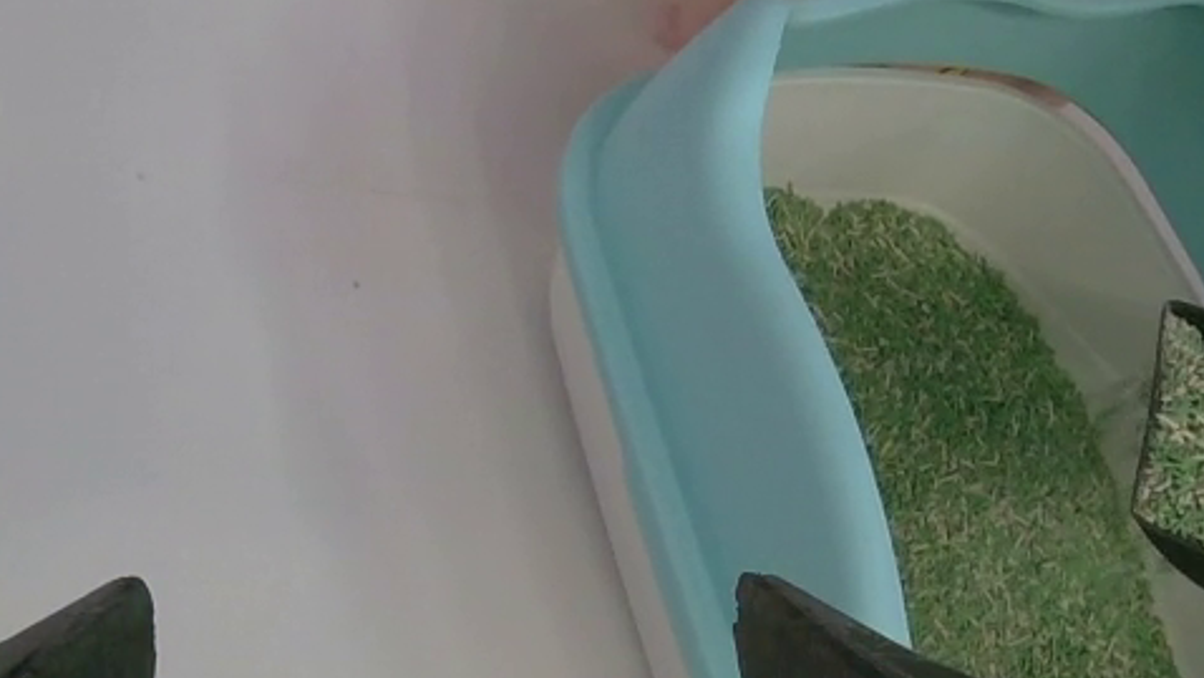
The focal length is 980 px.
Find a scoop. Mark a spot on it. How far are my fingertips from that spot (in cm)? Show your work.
Where the fingertips would meet: pixel (443, 603), depth ≈ 14.9 cm
Scoop: pixel (1200, 442), depth ≈ 32.3 cm
Forward = object depth - fingertip depth = 32.3 - 14.9 = 17.4 cm
Right of the fingertips ≈ 24.9 cm
Down from the fingertips ≈ -3.1 cm
Total distance = √(forward² + right² + down²) = √(17.4² + 24.9² + (-3.1)²) = 30.5 cm
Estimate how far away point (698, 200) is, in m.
0.329
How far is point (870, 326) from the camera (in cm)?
50.5
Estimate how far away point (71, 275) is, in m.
0.423
